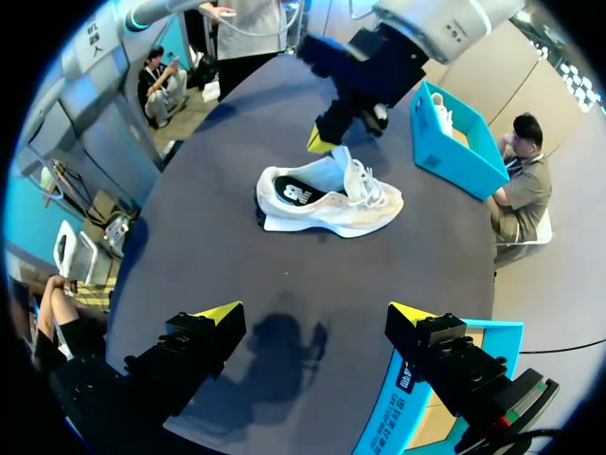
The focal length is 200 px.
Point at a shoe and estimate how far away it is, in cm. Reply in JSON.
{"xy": [333, 193], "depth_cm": 29.0}
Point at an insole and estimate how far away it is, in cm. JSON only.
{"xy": [294, 191], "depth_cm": 32.7}
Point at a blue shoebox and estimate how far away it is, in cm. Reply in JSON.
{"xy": [474, 168], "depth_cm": 40.7}
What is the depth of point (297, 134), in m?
0.476
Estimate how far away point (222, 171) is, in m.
0.414
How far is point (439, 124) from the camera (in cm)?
37.6
